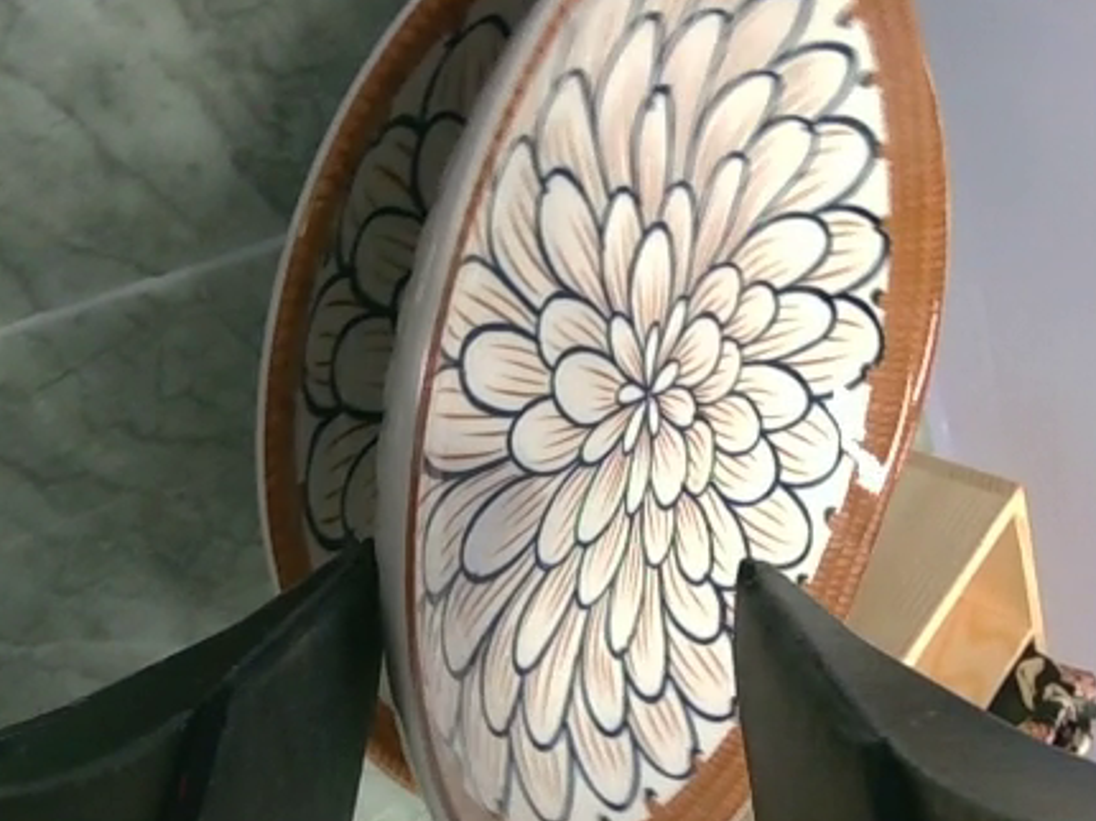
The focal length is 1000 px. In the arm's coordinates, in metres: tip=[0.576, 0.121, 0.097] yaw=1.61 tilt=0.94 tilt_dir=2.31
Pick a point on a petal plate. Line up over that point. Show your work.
Petal plate: at (669, 350)
Spot straight below the gripper: (428, 516)
Error right in the picture ≈ 0.071 m
Error up in the picture ≈ 0.016 m
Picture right, in the arm's axes = (cos(yaw), sin(yaw)) = (cos(1.61), sin(1.61)) = (-0.039, 0.999)
Picture up, in the arm's axes = (-sin(yaw), cos(yaw)) = (-0.999, -0.039)
Move = error right · picture right + error up · picture up = 0.071 · (-0.039, 0.999) + 0.016 · (-0.999, -0.039) = (-0.019, 0.070) m
New position = tip + move = (0.576, 0.121) + (-0.019, 0.070) = (0.557, 0.191) m
Length of the move = √((-0.019)² + 0.070²) = 0.073 m
Already lined up (within 0.02 m)? 0.073 ≥ 0.02, so no
